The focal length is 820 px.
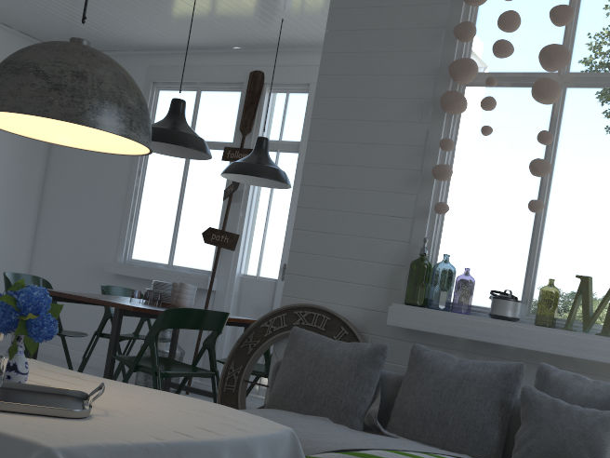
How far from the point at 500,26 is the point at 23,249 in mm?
7101

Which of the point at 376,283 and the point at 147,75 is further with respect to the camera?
the point at 147,75

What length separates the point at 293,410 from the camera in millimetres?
4442

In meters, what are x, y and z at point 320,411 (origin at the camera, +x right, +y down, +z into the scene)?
(0.08, 0.98, 4.36)

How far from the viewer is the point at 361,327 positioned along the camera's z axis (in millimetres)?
5100

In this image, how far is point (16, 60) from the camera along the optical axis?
269 centimetres

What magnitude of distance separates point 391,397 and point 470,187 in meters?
1.39

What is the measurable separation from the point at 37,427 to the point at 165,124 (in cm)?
439

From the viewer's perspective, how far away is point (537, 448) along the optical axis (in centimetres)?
374

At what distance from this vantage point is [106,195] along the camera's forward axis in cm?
969

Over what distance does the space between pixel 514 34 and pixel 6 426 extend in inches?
151

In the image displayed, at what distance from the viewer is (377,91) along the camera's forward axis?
5305 millimetres

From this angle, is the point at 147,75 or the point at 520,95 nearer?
the point at 520,95

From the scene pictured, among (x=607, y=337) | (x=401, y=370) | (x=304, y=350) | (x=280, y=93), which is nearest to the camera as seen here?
(x=607, y=337)

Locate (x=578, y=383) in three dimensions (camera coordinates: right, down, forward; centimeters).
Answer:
(133, 75, 394)

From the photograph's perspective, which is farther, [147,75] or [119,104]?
[147,75]

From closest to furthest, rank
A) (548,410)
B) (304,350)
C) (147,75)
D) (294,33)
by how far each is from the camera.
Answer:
(548,410) < (304,350) < (294,33) < (147,75)

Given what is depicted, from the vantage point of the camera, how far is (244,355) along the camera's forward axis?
212 inches

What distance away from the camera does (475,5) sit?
16.3 feet

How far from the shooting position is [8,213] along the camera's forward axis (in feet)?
32.4

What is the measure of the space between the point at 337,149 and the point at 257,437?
9.88ft

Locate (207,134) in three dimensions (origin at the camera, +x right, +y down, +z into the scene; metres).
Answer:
(-1.06, -1.02, 9.12)

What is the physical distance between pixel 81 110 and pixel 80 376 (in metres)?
1.19
